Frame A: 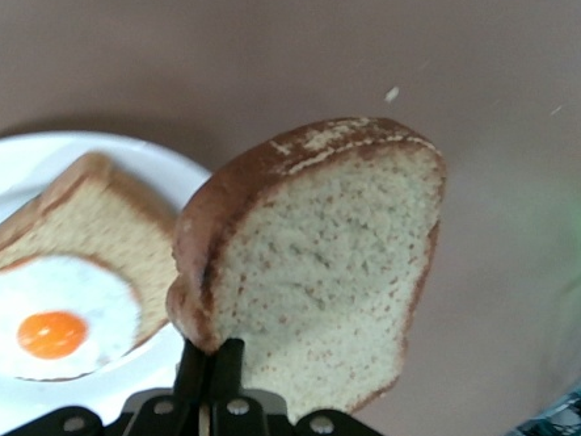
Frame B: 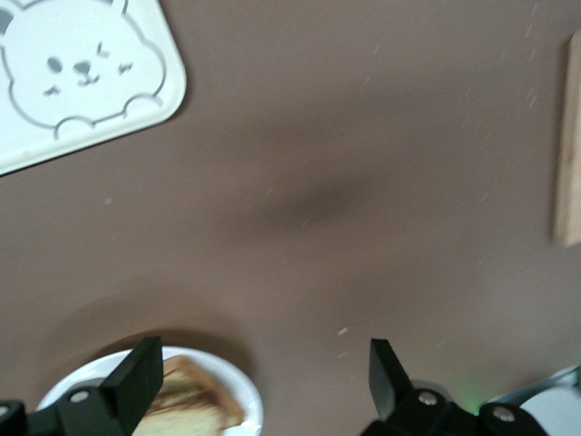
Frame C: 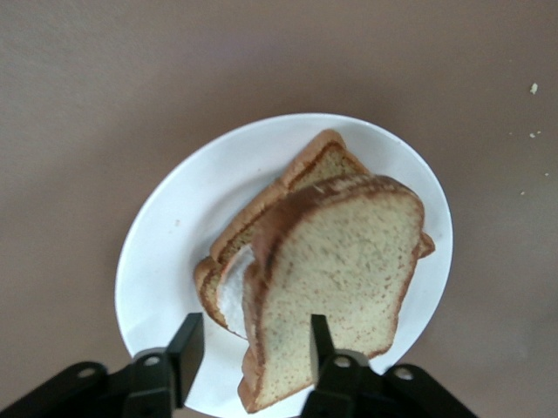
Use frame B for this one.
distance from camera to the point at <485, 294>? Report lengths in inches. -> The estimated depth of the point at <485, 294> from the camera is 17.6 inches.
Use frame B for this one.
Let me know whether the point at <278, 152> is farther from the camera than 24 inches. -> no
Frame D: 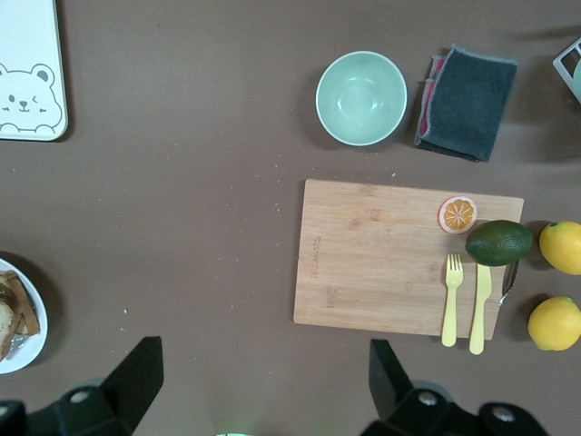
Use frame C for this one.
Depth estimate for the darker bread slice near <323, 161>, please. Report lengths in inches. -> Seen from the camera, the darker bread slice near <323, 161> lies at a depth of 7.1 inches.
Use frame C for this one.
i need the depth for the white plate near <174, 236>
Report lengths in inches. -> The white plate near <174, 236> is at a depth of 7.4 inches.
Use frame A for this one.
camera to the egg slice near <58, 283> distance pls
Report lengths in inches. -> Along the camera's viewing axis, the egg slice near <58, 283> is 9.7 inches out.
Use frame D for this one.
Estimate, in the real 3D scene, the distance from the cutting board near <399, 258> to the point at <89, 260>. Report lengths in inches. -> The direct distance between the cutting board near <399, 258> and the point at <89, 260> works out to 20.1 inches.
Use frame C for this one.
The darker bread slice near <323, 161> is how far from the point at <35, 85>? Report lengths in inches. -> The distance of the point at <35, 85> from the darker bread slice near <323, 161> is about 6.0 inches.
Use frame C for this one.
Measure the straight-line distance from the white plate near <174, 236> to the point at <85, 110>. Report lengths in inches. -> Measured point to point, the white plate near <174, 236> and the point at <85, 110> are 3.3 inches apart.
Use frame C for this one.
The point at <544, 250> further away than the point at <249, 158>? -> yes
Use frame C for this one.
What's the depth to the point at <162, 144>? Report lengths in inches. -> The point at <162, 144> is at a depth of 7.7 inches.
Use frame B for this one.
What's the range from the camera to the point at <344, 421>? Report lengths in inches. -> The distance from the camera to the point at <344, 421> is 18.7 inches.
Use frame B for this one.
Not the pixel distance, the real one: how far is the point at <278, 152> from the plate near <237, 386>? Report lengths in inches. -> The point at <278, 152> and the plate near <237, 386> sit about 9.8 inches from each other.
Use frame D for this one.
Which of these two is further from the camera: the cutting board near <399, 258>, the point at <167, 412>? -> Looking at the cutting board near <399, 258> and the point at <167, 412>, the one further back is the point at <167, 412>.
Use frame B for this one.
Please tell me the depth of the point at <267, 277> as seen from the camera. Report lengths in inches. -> The point at <267, 277> has a depth from the camera of 14.5 inches.
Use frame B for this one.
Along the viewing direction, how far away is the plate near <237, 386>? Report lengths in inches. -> Seen from the camera, the plate near <237, 386> lies at a depth of 14.6 inches.
